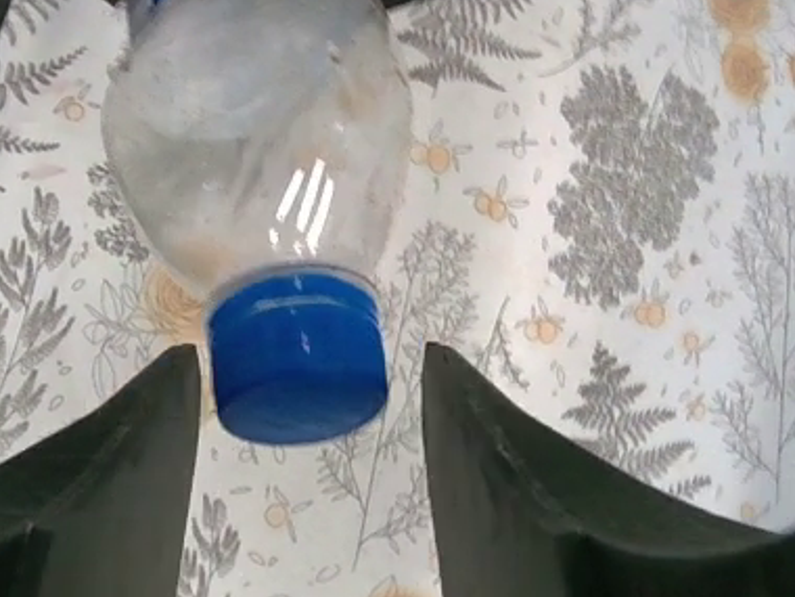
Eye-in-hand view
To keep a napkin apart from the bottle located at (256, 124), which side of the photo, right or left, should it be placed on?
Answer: Right
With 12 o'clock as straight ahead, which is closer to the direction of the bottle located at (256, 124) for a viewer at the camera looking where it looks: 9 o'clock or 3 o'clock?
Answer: 9 o'clock
